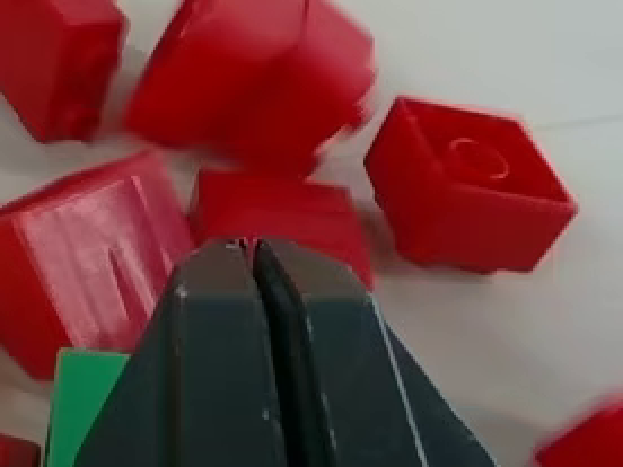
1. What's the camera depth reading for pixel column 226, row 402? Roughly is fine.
about 6 cm
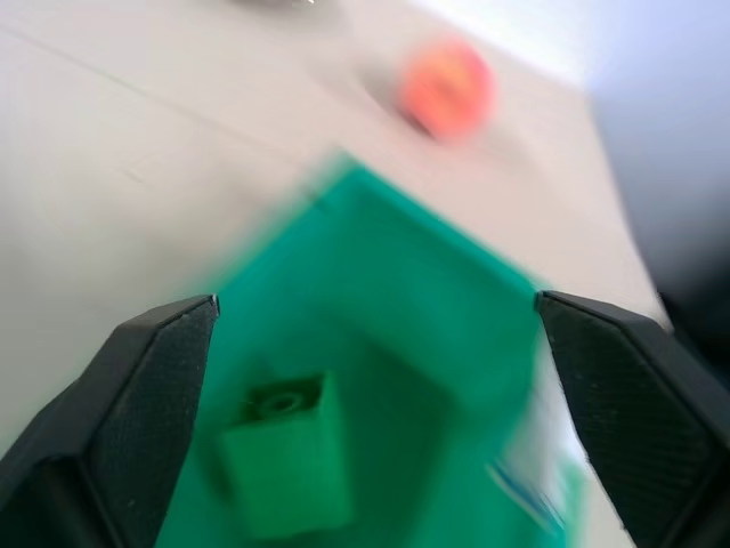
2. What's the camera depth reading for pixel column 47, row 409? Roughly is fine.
about 6 cm
